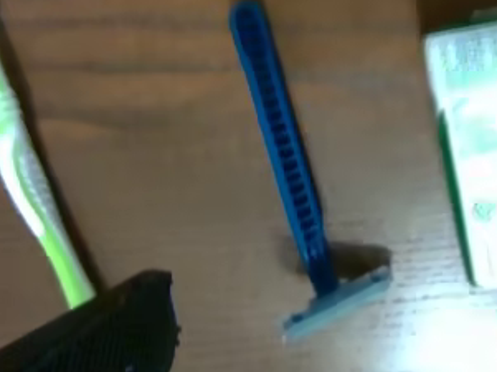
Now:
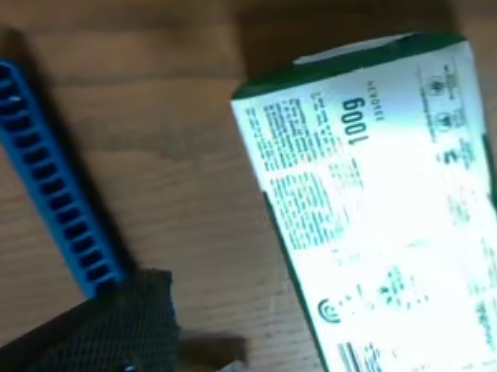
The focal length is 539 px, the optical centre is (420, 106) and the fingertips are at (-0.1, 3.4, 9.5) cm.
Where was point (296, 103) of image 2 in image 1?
[477, 40]
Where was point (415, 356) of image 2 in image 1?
out of view
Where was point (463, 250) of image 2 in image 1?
out of view
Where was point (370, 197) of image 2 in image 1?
out of view
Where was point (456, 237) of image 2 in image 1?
out of view
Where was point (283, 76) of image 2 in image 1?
[465, 21]
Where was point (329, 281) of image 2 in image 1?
[483, 188]
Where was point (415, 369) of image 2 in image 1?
out of view
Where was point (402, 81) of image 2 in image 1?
out of view
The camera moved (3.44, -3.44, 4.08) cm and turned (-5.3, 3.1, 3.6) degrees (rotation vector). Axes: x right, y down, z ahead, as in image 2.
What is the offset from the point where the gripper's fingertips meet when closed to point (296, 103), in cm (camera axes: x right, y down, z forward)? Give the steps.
In image 1: (477, 40)
Lens distortion: small
Without the rotation = (477, 40) rotated by (5.3, -3.1, -3.6) degrees = (442, -14)
Shift in x = 442 − 296 = 146 px
Pixels from centre = 442 − 420 = 22 px
Depth = (focal length × move right − pixels from centre × move ahead) / shift = (539 × 3.44 − 22 × 4.08) / 146 = (1854.16 − 89.76) / 146 = 1764.4 / 146 = 12.1 cm
Right of the camera = (x − centre x) × depth / focal length = (296 − 420) × 12.1 / 539 = -2.8 cm
Down from the camera = (y − centre y) × depth / focal length = (103 − 106) × 12.1 / 539 = -0.1 cm
Offset = (right, down, depth) − fingertips = (-2.8, -0.1, 12.1) − (-0.1, 3.4, 9.5) = (-2.7, -3.5, 2.6) cm
Between the fingers? no
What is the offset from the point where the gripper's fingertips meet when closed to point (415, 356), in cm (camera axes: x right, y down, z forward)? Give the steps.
In image 1: out of view, so can't triangulate
Estimated depth ≈ 13.8 cm
Right of the camera = (x − centre x) × depth / focal length = (415 − 420) × 13.8 / 539 = -0.1 cm
Down from the camera = (y − centre y) × depth / focal length = (356 − 106) × 13.8 / 539 = 6.4 cm
Offset = (right, down, depth) − fingertips = (-0.1, 6.4, 13.8) − (-0.1, 3.4, 9.5) = (0.0, 3.0, 4.3) cm
Between the fingers? no
